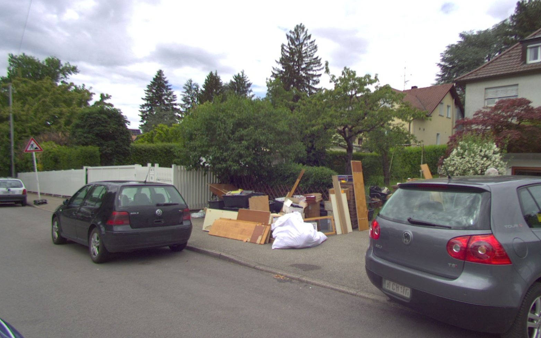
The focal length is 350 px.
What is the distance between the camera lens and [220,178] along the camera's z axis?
12.9 m

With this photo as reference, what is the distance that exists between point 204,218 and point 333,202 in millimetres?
3317

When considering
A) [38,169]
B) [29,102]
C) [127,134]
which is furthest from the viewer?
[29,102]

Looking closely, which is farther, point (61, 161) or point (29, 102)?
point (29, 102)

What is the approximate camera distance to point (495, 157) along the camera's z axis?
32.4ft

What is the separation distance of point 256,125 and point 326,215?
158 inches

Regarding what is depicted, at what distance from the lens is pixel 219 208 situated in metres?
10.5

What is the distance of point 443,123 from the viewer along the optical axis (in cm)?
3736

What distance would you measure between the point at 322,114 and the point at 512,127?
7.42m

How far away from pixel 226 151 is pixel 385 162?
10076 millimetres

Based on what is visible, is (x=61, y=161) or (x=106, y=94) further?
(x=106, y=94)

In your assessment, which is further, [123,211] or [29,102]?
[29,102]

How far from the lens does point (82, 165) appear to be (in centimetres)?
2108

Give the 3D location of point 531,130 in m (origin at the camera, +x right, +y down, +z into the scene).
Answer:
(9.31, -1.32, 11.86)

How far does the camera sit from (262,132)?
10.3 meters

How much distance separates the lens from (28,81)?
3656cm

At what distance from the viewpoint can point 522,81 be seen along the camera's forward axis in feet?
70.7

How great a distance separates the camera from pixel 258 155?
1035 centimetres

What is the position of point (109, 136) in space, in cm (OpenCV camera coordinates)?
(-1290, -253, 2855)

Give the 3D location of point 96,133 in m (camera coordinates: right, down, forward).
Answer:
(-14.09, -2.78, 29.00)

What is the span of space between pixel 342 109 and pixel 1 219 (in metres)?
12.9

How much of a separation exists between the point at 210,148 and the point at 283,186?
2566mm

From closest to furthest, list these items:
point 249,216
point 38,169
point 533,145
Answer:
point 249,216 → point 533,145 → point 38,169
